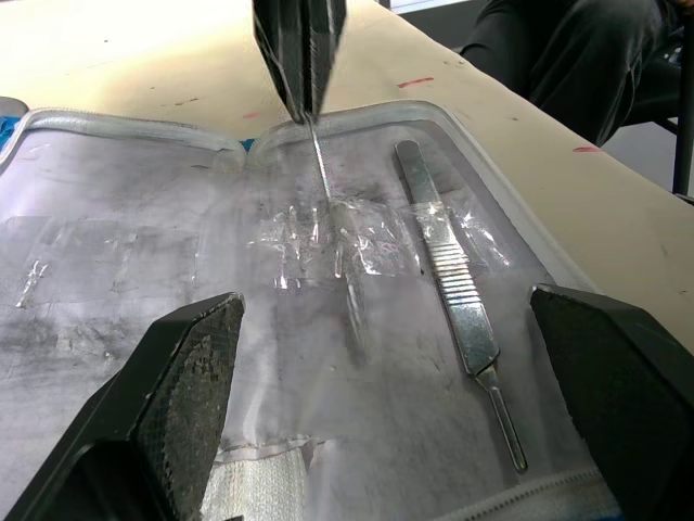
Say which is nearer to the lens: the point at (279,67) or the point at (311,279). Use a full sentence. Between the point at (279,67) and the point at (311,279), the one more in the foreground is the point at (311,279).
Say which is nearer to the lens: the point at (293,303) or the point at (286,478). Use a full sentence. Between the point at (293,303) and the point at (286,478), the one more in the foreground is the point at (286,478).
Say which is nearer to the lens: the point at (94,403) or the point at (621,193). Use a full sentence. Between the point at (94,403) and the point at (621,193), the one more in the foreground is the point at (94,403).
Looking at this photo, what's the depth of the point at (491,357) (millimeters)? Use a full sentence. The point at (491,357) is at a depth of 92 millimeters.
